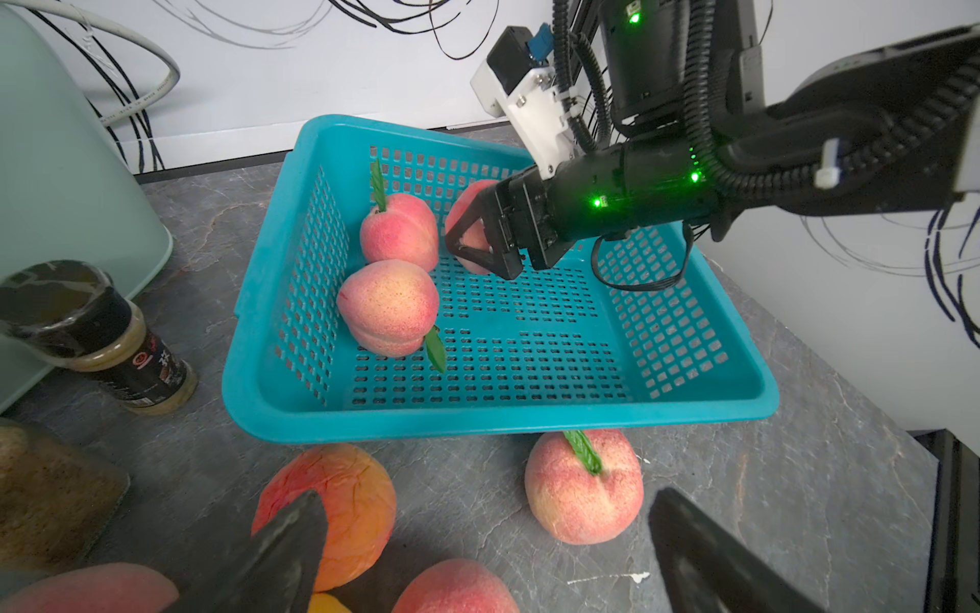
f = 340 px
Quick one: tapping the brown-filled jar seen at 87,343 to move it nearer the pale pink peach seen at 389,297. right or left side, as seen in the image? left
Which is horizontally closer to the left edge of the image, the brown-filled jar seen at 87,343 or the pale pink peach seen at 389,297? the brown-filled jar
